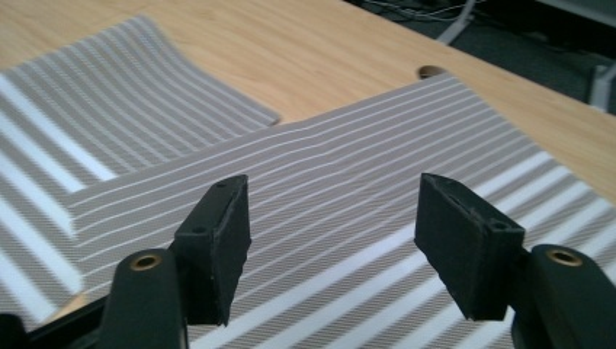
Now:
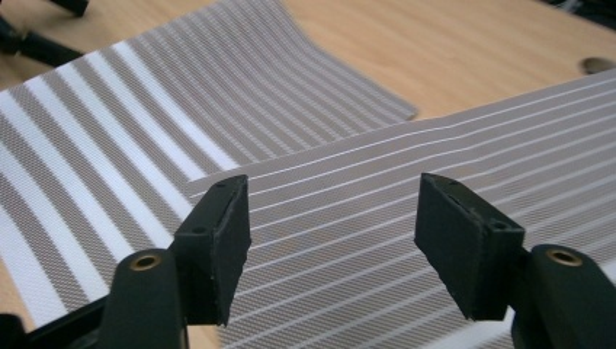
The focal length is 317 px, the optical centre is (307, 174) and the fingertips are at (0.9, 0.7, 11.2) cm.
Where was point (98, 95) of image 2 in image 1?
out of view
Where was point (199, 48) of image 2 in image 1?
[81, 75]
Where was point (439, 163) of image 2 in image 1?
[292, 159]
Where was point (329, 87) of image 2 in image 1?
[204, 102]
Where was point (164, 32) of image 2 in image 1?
[43, 63]
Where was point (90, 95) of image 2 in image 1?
out of view
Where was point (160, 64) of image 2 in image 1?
[40, 92]
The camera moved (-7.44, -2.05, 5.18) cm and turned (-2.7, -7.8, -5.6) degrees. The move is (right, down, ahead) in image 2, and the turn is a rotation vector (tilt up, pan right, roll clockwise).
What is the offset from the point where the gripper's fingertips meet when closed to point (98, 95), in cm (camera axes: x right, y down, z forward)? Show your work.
Same point in image 1: out of view, so can't triangulate
Depth by eye ≈ 25.2 cm
Right of the camera ≈ -16.8 cm
Down from the camera ≈ -6.3 cm
Offset = (right, down, depth) - fingertips = (-16.8, -6.3, 25.2) - (0.9, 0.7, 11.2) = (-17.7, -7.0, 14.0) cm
Would closing now pinch that exact spot? no
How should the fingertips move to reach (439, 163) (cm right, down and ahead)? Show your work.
Same point in image 1: (292, 159)
Lens distortion: small
With the camera's turn undone = (292, 159) rotated by (2.7, 7.8, 5.6) degrees = (337, 145)
Disparity in x = 337 - 439 = -102 px
Pixels from centre = 337 - 307 = 30 px
Depth = (focal length · move right - pixels from centre · move ahead) / disparity = (317 · (-7.44) - 30 · 5.18) / (-102) = (-2358.48 - 155.4) / (-102) = -2513.88 / (-102) = 24.6 cm
Right of the camera = (x - centre x) · depth / focal length = (439 - 307) · 24.6 / 317 = 10.2 cm
Down from the camera = (y - centre y) · depth / focal length = (163 - 174) · 24.6 / 317 = -0.9 cm
Offset = (right, down, depth) - fingertips = (10.2, -0.9, 24.6) - (0.9, 0.7, 11.2) = (9.3, -1.6, 13.4) cm
Would closing now pinch that exact spot? no
